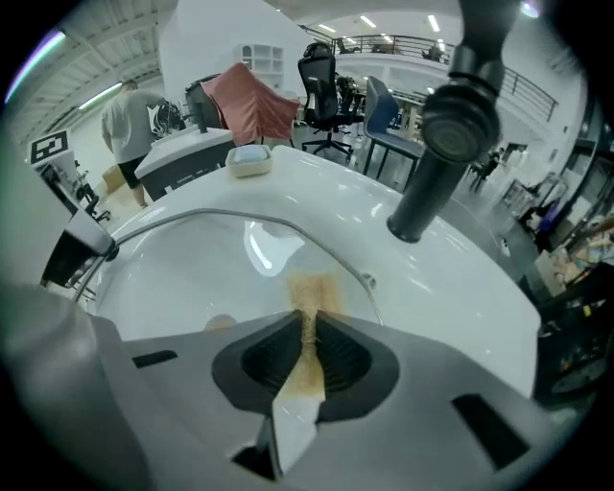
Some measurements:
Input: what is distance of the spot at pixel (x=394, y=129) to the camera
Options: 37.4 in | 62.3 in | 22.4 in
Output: 37.4 in
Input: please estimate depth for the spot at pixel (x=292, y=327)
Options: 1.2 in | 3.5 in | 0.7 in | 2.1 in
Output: 3.5 in
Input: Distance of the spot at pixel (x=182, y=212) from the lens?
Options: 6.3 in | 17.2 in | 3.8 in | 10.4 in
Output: 6.3 in
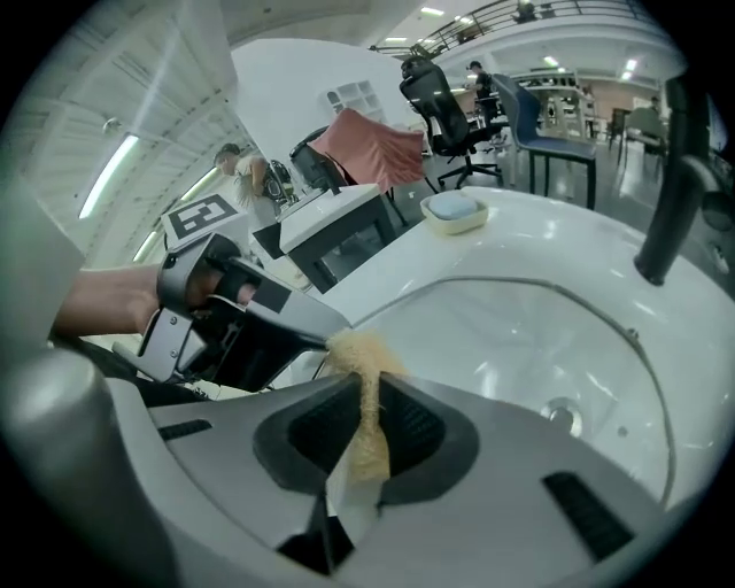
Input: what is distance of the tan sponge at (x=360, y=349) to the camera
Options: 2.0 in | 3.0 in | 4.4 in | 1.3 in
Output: 4.4 in
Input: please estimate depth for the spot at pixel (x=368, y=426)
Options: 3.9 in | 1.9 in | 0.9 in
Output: 3.9 in
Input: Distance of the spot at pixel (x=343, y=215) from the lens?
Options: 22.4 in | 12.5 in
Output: 22.4 in
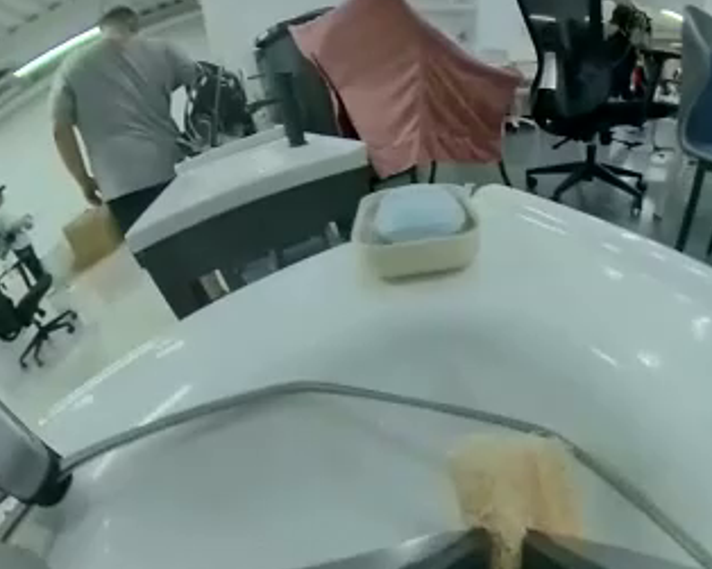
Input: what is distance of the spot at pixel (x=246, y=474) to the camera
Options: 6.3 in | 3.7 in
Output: 6.3 in
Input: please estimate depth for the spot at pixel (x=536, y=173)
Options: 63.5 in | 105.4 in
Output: 63.5 in
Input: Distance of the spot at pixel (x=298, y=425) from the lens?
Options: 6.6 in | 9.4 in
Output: 6.6 in
